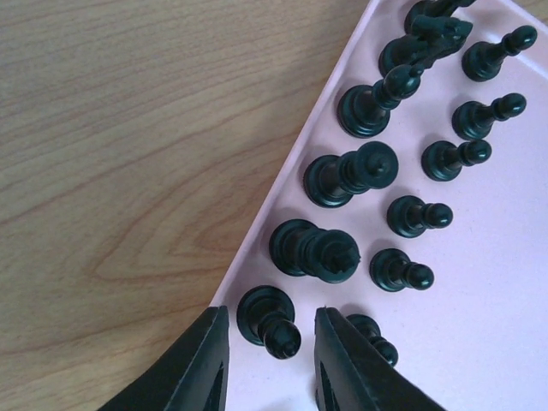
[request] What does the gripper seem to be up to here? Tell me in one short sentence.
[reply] It seems to be picking up or placing dark chess pieces.
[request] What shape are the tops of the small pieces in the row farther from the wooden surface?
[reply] Round, like little balls
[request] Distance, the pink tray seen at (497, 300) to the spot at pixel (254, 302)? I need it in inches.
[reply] 3.9in
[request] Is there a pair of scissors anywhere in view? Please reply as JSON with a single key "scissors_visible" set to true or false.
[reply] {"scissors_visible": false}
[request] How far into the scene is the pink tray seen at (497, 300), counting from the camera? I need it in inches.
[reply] 5.2in
